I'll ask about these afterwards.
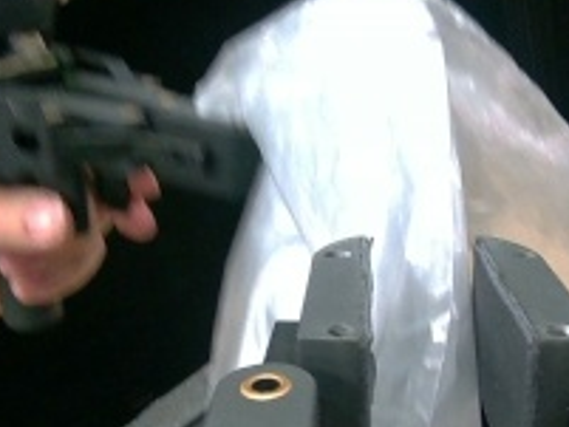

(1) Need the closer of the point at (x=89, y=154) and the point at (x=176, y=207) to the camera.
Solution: point at (x=89, y=154)
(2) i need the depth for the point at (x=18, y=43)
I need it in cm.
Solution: 23.9
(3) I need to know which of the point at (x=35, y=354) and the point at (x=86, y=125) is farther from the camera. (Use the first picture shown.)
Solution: point at (x=35, y=354)
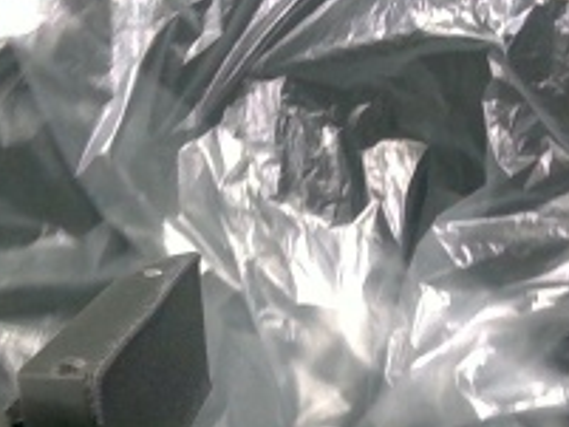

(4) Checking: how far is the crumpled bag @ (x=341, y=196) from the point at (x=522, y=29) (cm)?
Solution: 8.6
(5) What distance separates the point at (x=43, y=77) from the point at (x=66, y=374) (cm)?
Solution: 14.1
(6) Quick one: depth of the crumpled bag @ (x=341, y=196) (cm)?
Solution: 23.1
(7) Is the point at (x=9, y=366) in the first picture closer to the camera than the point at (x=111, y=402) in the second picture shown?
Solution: No
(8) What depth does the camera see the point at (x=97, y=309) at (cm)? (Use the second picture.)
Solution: 8.3
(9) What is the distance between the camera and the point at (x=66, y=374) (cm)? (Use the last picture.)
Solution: 6.9
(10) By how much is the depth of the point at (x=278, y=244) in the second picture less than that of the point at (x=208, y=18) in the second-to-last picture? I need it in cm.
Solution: 91.9
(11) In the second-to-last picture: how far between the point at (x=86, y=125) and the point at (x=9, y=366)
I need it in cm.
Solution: 120.8
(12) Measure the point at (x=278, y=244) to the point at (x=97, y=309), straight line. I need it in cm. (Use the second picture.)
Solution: 14.7
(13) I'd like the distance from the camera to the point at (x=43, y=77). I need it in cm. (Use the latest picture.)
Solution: 19.0
